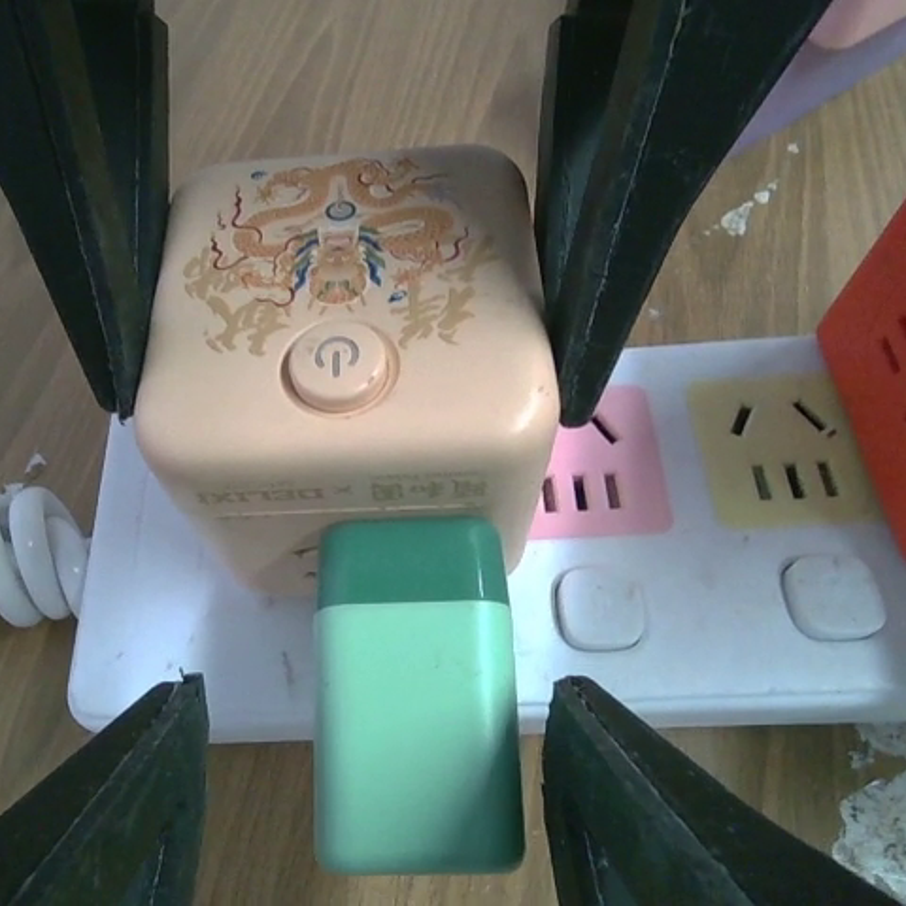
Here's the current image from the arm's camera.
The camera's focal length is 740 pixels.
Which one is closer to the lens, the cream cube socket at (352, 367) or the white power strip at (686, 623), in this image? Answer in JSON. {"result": "cream cube socket"}
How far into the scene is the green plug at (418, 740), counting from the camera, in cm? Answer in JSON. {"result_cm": 9.0}
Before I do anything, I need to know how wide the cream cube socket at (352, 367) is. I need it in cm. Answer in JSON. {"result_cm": 5.4}
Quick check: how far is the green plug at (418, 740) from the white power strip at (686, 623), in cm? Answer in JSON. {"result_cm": 6.9}
